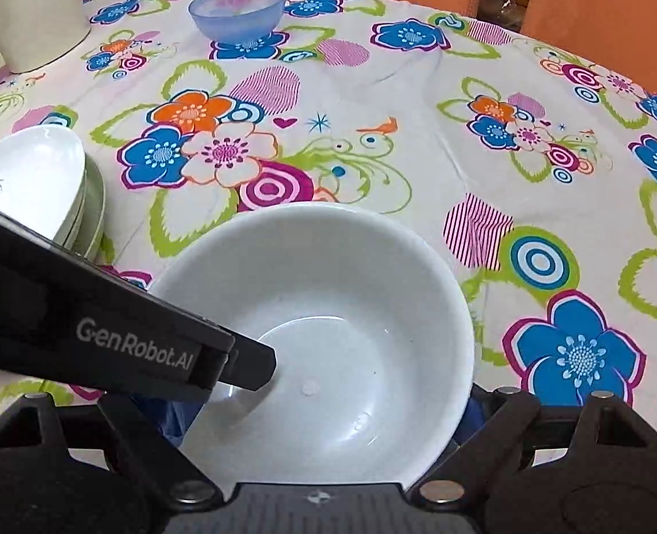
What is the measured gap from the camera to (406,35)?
0.414m

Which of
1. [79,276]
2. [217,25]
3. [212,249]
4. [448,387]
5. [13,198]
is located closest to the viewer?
[79,276]

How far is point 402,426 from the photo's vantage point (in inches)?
5.15

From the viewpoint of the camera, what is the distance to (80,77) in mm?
397

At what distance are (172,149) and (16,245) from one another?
0.946ft

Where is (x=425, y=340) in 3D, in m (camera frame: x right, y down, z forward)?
(0.032, 0.025, 0.139)

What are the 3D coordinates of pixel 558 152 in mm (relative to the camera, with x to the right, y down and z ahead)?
(192, -95, 311)

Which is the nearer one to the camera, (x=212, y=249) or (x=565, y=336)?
(x=212, y=249)

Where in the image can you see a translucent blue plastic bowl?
(238, 10)

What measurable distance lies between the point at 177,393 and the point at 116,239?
0.684 ft

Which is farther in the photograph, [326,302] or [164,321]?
[326,302]

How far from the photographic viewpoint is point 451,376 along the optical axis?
0.388ft

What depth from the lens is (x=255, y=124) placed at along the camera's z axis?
327 millimetres

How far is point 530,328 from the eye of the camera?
22.7cm

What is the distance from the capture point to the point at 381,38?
40.9cm

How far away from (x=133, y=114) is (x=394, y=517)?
39.0 centimetres

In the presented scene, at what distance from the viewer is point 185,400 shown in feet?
0.322

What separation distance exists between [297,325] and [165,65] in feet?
1.170
